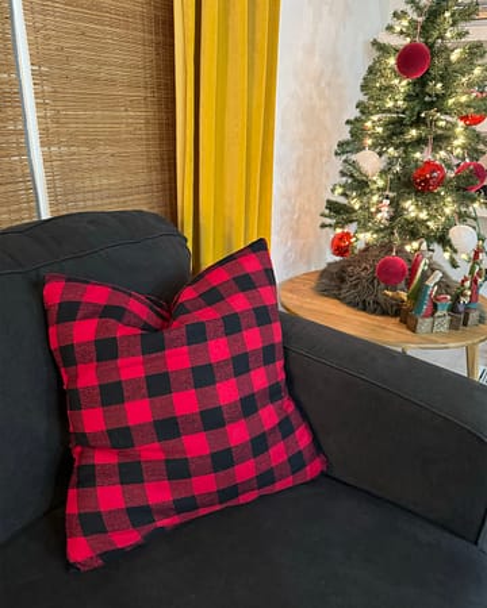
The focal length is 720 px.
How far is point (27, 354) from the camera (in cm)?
115.1
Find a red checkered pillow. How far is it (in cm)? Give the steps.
Location: (173, 403)
Edges: (98, 565), (257, 241)
Span in the image = √((257 − 98)² + (565 − 241)²) = 361 px
True span ≈ 57.3 cm
Distance = focal length × true span / span in the image = 720 × 57.3 / 361 = 114.3 cm
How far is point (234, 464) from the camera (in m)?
1.14
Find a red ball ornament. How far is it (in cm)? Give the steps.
Location: (413, 60)
Edges: (403, 74), (424, 43)
Span in the image = √((424 − 403)² + (74 − 43)²) = 37 px
True span ≈ 8.2 cm
Distance = focal length × true span / span in the image = 720 × 8.2 / 37 = 159.6 cm
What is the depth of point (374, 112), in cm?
178.4
